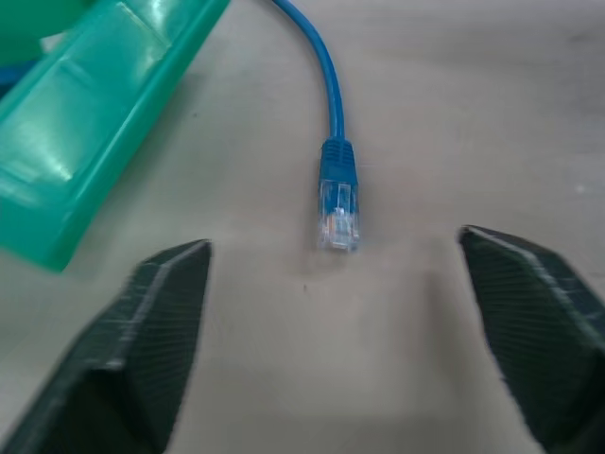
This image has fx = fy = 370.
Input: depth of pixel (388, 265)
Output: About 10.9 cm from the camera.
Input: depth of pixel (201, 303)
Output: About 8.8 cm from the camera.
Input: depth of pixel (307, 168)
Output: About 12.7 cm from the camera.
